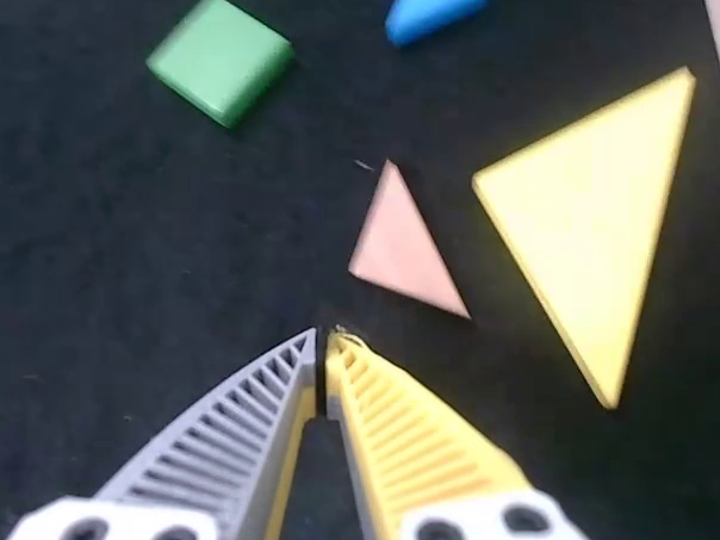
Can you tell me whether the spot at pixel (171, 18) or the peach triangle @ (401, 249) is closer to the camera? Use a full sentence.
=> Out of the spot at pixel (171, 18) and the peach triangle @ (401, 249), closest to the camera is the peach triangle @ (401, 249).
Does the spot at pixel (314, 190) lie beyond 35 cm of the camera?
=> no
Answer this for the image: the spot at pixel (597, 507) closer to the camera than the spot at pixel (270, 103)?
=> yes
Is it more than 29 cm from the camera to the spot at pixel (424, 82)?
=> no
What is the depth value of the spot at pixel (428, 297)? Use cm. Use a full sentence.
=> The estimated depth of the spot at pixel (428, 297) from the camera is 14.8 cm.
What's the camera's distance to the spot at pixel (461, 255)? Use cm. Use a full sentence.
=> From the lens, the spot at pixel (461, 255) is about 15.7 cm away.
